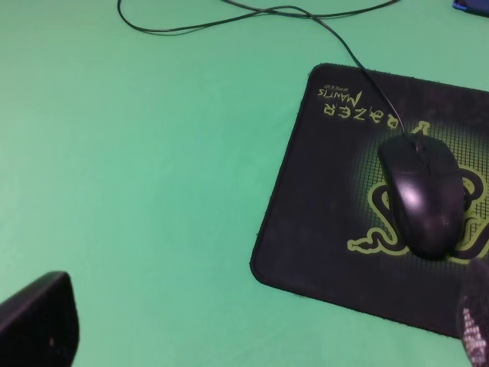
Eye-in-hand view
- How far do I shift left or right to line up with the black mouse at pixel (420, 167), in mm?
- From here, 136 millimeters to the right.
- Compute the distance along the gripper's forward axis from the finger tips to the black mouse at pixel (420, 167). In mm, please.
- About 246 millimeters along the axis.
